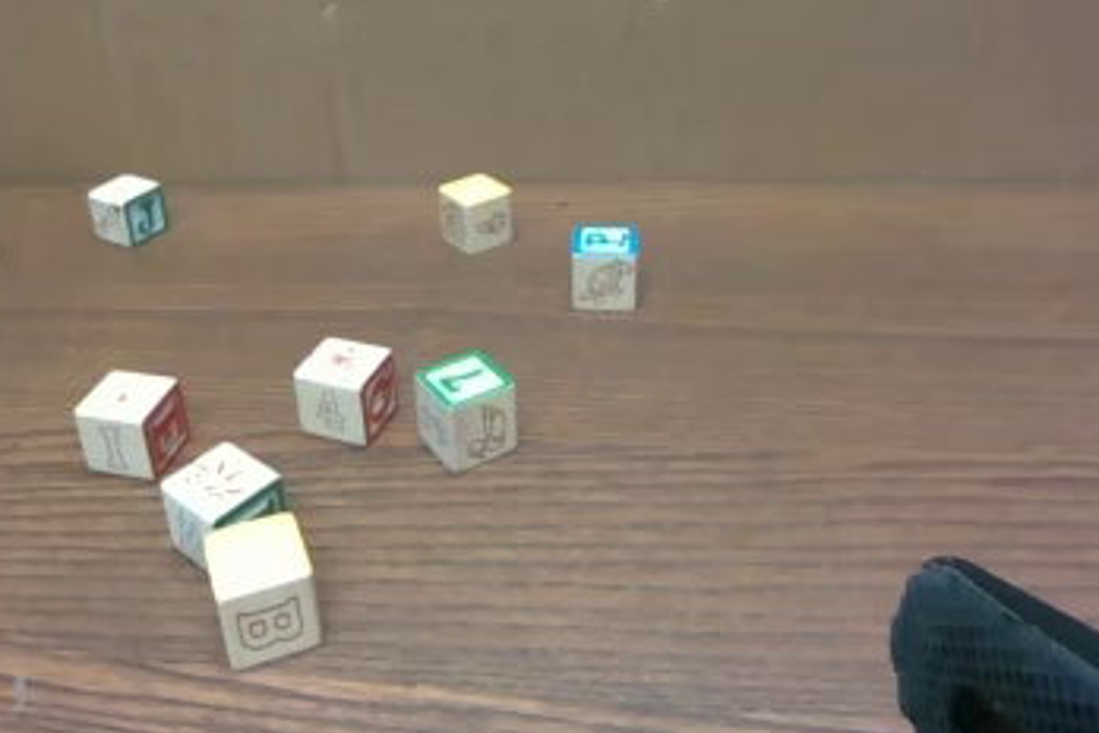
> Should a centred tool travel towards or away from the right side of the frame to grab the pale yellow cube at pixel (260,563)? Format: JSON
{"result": "away from"}
> Placing a thin print of this photo face down on a lightbox and looking down through the paper, which side would the pale yellow cube at pixel (260,563) appear on: right or left? Format: JSON
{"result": "right"}
